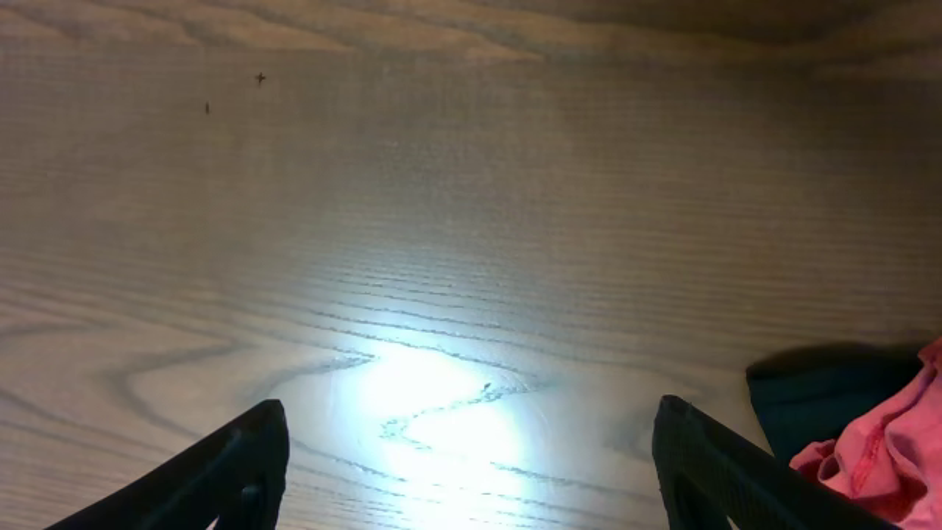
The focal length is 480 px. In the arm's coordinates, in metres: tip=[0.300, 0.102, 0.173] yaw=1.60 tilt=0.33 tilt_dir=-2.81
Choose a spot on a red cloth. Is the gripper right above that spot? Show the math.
Red cloth: pixel (877, 465)
Where the gripper would land: (501, 288)
Gap right in the image ≈ 0.190 m
Gap up in the image ≈ -0.082 m
Image right, in the arm's axes = (cos(yaw), sin(yaw)) = (cos(1.60), sin(1.60)) = (-0.029, 1.000)
Image up, in the arm's axes = (-sin(yaw), cos(yaw)) = (-1.000, -0.029)
Move = gap right × image right + gap up × image up = 0.190 × (-0.029, 1.000) + (-0.082) × (-1.000, -0.029) = (0.076, 0.192) m
Target = tip + move = (0.300, 0.102) + (0.076, 0.192) = (0.376, 0.294) m
Length of the move = √(0.076² + 0.192²) = 0.206 m
Lined up (within 0.02 m)? 0.206 ≥ 0.02, so no
